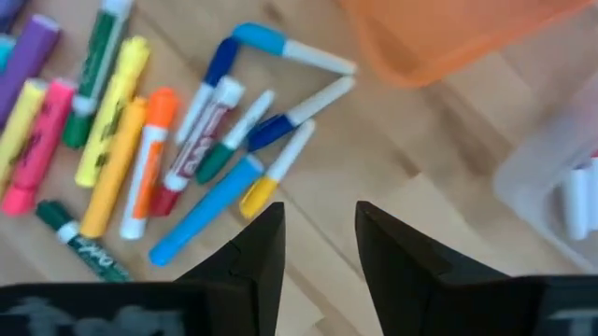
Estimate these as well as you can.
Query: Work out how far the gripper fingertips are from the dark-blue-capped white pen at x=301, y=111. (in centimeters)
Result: Approximately 12.2 centimeters.
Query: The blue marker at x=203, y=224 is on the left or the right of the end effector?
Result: Confirmed: left.
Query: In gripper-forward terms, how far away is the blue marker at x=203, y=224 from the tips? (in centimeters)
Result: 10.6 centimeters in the pointing direction.
